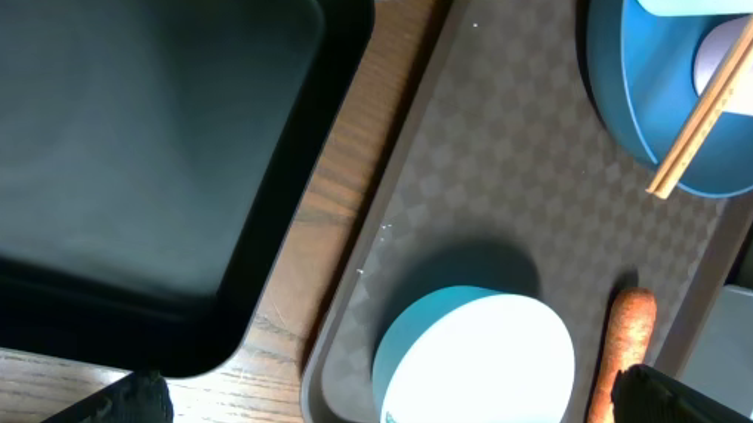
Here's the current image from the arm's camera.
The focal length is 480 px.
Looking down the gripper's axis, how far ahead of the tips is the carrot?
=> 0.196 m
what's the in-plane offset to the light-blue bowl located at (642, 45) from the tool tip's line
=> 0.160 m right, 0.041 m up
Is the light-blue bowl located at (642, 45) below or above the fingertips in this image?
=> above
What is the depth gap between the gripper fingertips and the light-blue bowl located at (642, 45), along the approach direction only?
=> 0.248 m
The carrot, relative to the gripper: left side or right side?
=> right
